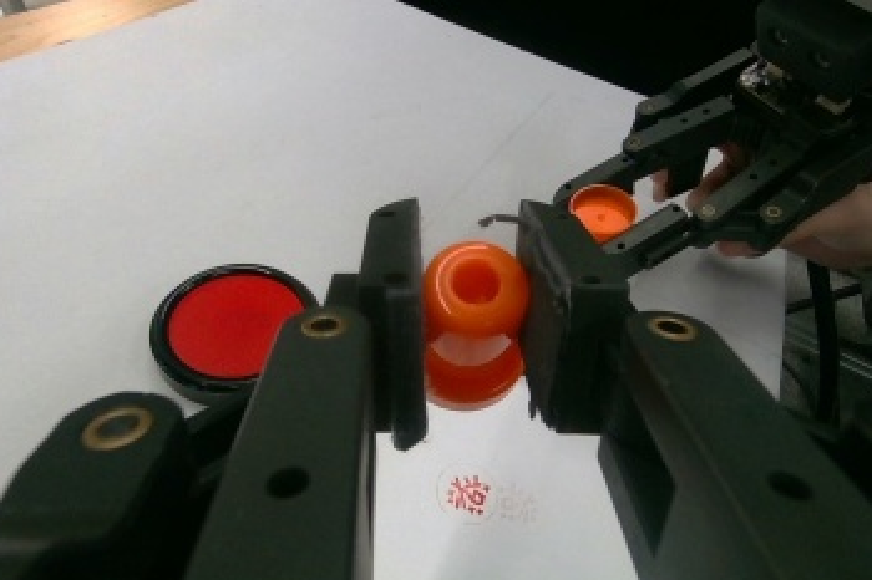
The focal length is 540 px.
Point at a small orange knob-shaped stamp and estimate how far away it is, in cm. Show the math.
Location: (477, 287)
Endpoints: (475, 242), (475, 406)
Span in pixels = 406 - 242 = 164 px
True span: about 3.1 cm
Depth = focal length * true span / span in pixels = 540 * 3.1 / 164 = 10.2 cm
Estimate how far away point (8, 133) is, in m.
0.30
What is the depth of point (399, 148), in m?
0.35
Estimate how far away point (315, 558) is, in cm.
4.2
